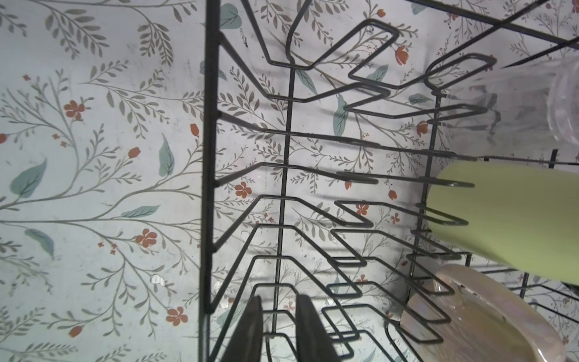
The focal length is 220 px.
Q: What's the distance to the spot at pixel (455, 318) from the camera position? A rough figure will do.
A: Roughly 21 centimeters from the viewpoint.
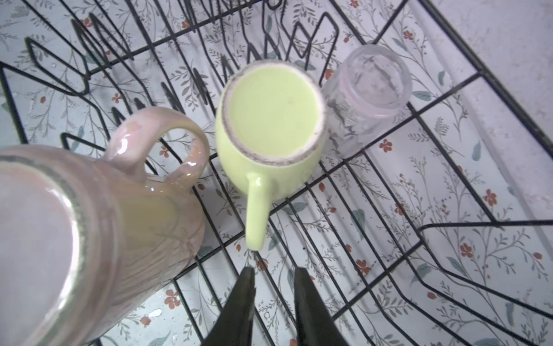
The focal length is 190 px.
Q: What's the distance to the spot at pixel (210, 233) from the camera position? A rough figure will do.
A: Roughly 21 centimeters from the viewpoint.
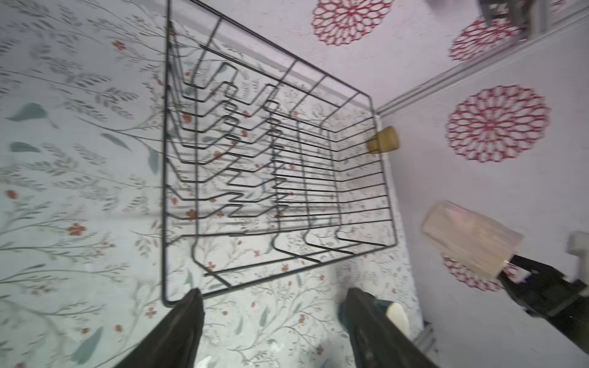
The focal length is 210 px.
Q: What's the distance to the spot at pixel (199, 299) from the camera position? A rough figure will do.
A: Roughly 9 centimeters from the viewpoint.
